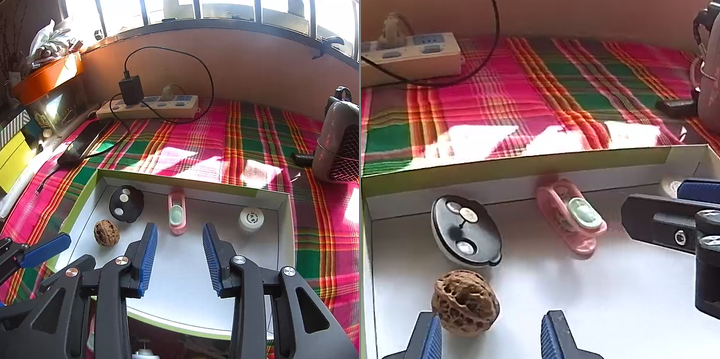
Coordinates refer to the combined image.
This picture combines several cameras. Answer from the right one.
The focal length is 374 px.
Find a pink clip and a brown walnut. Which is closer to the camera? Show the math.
Pink clip: at (572, 216), depth ~ 20.4 cm
Brown walnut: at (465, 302), depth ~ 16.1 cm
Compare the depths: 16.1 < 20.4
Closer: brown walnut
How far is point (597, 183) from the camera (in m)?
0.241
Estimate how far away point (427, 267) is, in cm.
20.1
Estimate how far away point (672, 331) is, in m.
0.179
